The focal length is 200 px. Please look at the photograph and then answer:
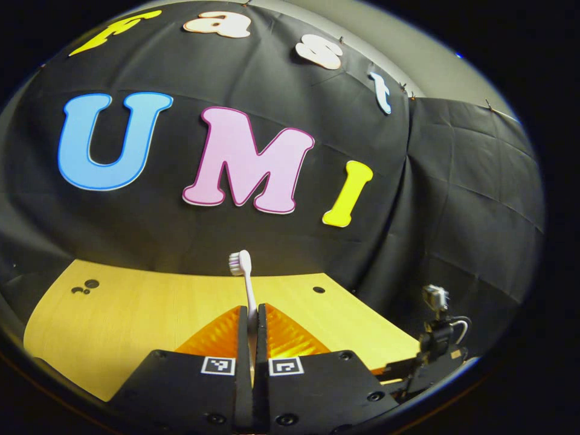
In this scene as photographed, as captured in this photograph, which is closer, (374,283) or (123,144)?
(123,144)

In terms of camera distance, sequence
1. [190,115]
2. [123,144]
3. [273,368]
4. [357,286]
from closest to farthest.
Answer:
1. [273,368]
2. [123,144]
3. [190,115]
4. [357,286]

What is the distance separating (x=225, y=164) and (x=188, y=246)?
0.955 feet

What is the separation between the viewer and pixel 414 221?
2.741ft

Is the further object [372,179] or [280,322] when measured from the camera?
[372,179]

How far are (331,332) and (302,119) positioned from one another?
2.383ft

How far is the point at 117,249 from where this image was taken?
1.294ft

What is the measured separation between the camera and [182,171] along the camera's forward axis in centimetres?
41.7

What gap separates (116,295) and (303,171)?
27.60 inches

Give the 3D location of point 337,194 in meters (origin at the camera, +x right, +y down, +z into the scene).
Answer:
(0.177, -0.097, 0.697)

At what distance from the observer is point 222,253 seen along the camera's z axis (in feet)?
1.851

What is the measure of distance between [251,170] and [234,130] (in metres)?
0.134

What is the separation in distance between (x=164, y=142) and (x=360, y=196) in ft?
2.361

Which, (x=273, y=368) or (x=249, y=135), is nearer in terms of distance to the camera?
(x=273, y=368)

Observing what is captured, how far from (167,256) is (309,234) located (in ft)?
1.596

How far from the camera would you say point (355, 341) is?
0.434 meters

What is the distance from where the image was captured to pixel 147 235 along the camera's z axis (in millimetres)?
429

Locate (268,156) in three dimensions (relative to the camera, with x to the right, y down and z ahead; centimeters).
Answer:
(-5.5, -19.4, 51.8)

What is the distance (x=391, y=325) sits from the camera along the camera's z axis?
1.728 feet

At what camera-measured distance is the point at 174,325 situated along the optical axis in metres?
0.334

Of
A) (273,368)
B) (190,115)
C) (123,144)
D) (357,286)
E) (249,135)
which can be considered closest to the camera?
(273,368)

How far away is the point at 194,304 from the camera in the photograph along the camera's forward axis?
0.437 metres

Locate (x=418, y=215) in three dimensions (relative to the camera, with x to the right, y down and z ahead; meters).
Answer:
(0.663, -0.017, 0.826)
